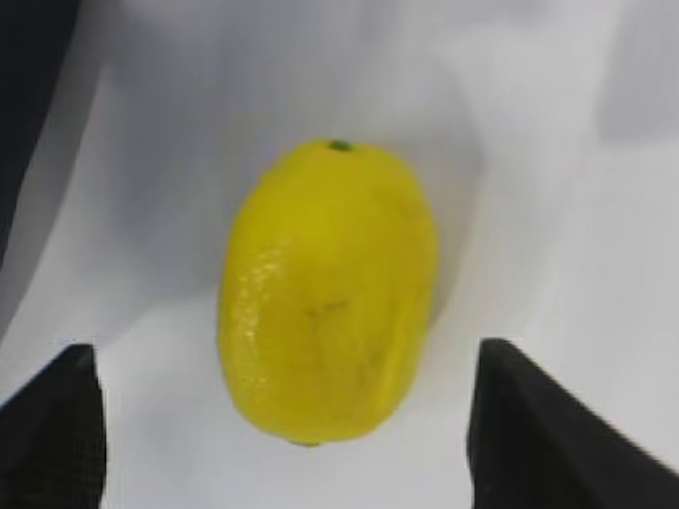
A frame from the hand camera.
For the lemon at 326,295, the width is 4.8 centimetres.
From the viewpoint of this photo, the lemon at 326,295 is 17.0 centimetres away.
The actual length of the lemon at 326,295 is close to 7.0 centimetres.
